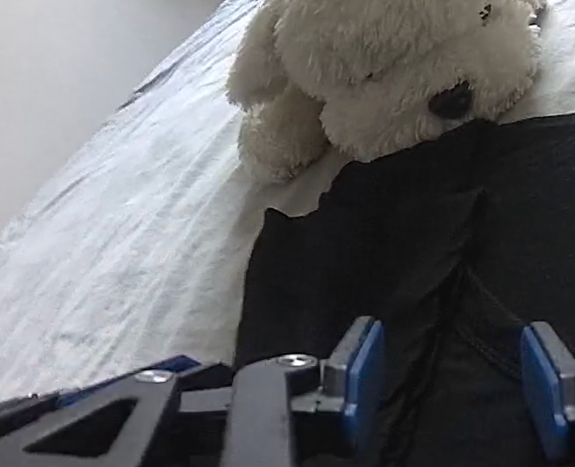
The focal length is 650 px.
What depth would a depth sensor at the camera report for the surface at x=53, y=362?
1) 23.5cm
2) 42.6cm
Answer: 2
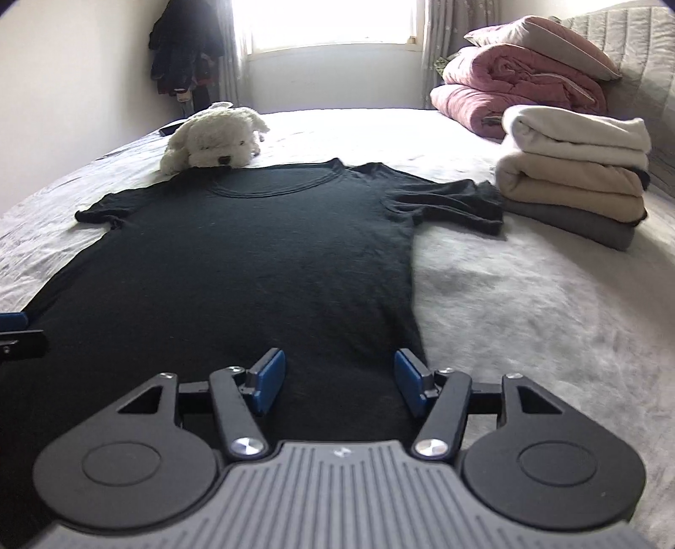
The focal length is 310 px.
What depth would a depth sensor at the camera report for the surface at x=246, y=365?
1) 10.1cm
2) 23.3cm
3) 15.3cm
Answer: 3
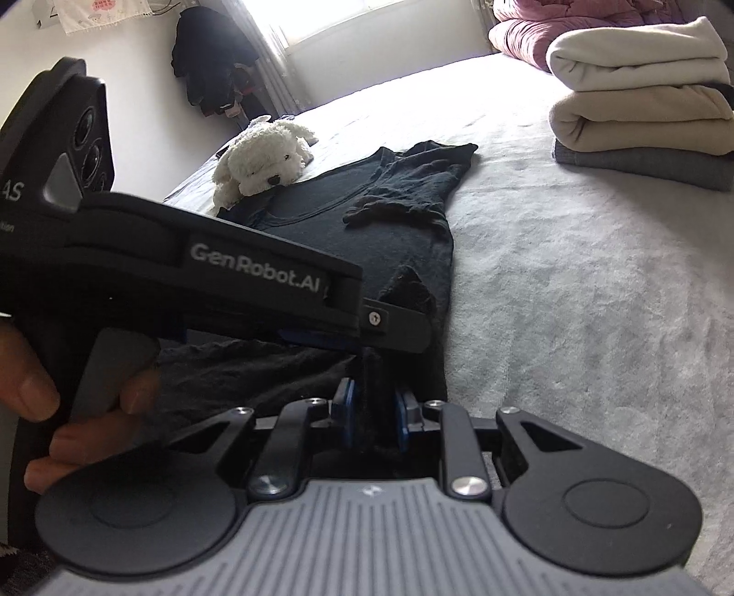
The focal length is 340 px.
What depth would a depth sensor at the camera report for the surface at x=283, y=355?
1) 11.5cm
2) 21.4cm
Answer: 2
